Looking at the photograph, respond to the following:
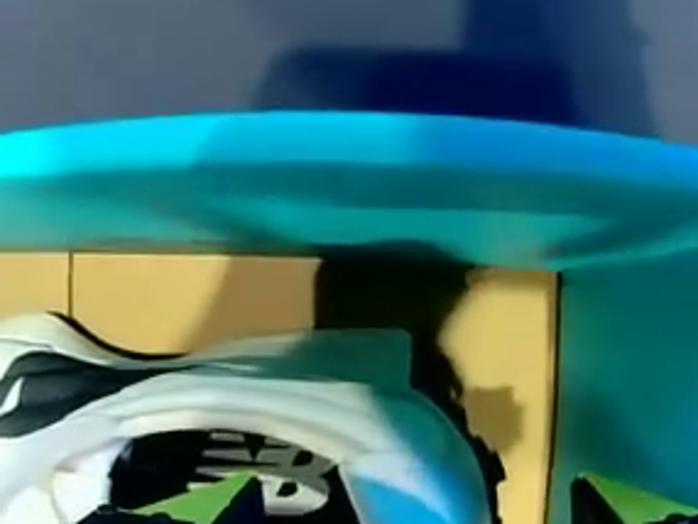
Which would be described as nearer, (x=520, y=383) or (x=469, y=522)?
(x=469, y=522)

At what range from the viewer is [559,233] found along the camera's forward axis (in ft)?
0.375

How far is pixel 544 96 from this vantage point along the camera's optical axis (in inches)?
8.29

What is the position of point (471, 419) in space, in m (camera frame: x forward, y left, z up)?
(0.199, -0.049, -0.064)

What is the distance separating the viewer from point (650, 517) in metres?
0.072

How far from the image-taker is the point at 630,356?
0.450ft

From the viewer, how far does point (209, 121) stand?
7.2 cm

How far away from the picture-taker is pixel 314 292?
0.671 ft

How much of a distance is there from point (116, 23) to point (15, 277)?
0.132m

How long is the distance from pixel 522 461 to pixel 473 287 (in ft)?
0.253

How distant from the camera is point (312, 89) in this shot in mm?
216

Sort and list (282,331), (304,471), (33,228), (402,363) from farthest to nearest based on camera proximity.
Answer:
(282,331), (402,363), (304,471), (33,228)

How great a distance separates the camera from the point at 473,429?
198mm

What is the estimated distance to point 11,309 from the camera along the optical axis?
21.0 cm

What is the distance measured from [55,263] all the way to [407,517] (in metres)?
0.196

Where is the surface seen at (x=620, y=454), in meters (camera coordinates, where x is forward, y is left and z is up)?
(0.137, -0.083, -0.060)

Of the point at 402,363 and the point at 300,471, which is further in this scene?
the point at 402,363

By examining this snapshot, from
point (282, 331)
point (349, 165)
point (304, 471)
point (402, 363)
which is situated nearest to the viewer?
point (349, 165)

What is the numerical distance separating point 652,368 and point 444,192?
8.7 centimetres

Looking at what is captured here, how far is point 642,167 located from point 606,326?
10.2 centimetres

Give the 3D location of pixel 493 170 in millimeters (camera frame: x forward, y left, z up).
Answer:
(70, -20, 13)

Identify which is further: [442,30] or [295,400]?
[442,30]
